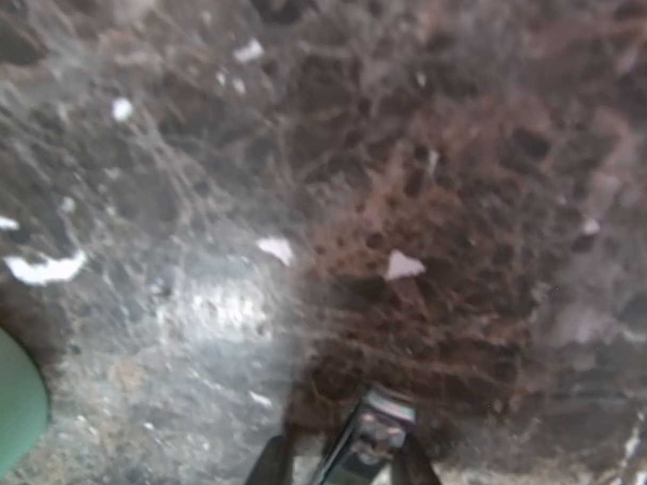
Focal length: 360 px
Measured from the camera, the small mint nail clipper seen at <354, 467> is 3.5in away.
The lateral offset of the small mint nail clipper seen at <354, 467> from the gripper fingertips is 0.1in to the right.
